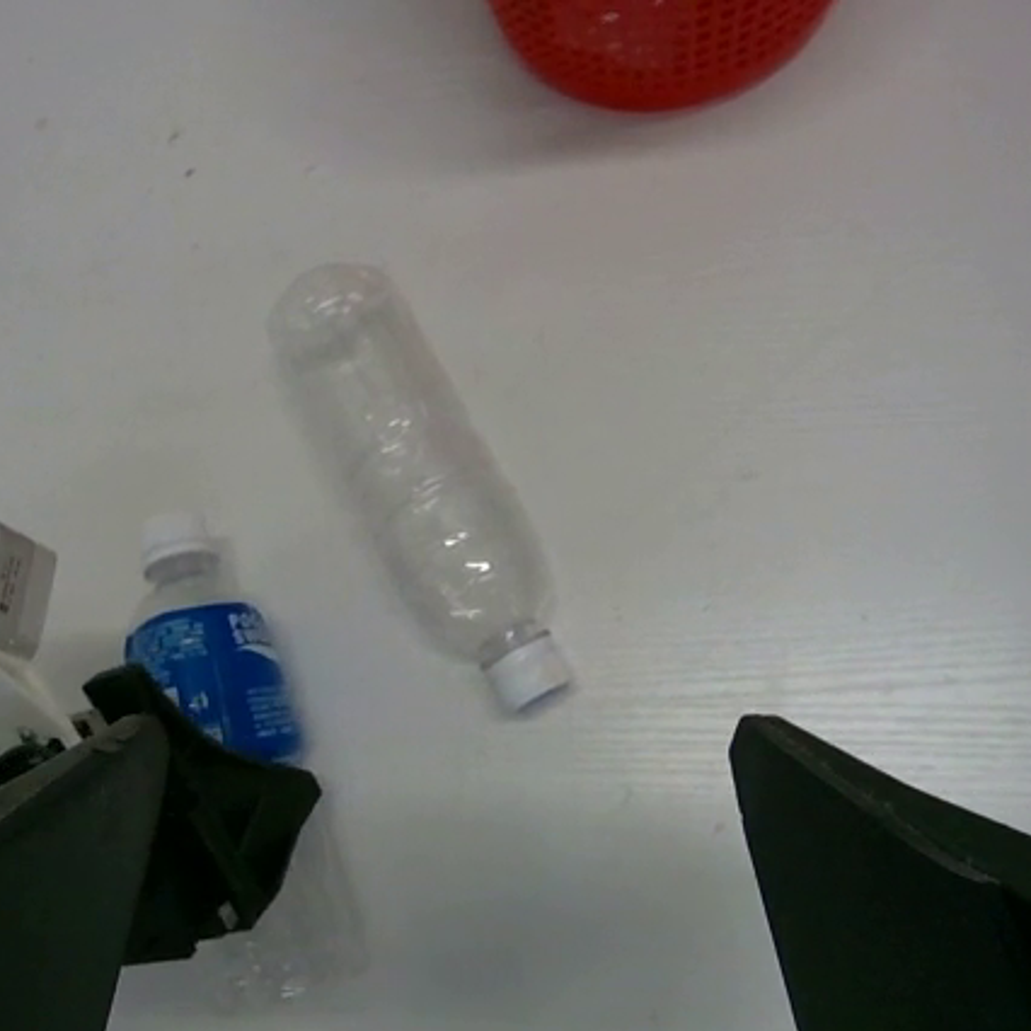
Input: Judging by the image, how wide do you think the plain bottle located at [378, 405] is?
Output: Approx. 0.065 meters.
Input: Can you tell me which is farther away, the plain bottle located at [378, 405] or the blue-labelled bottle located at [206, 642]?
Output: The plain bottle.
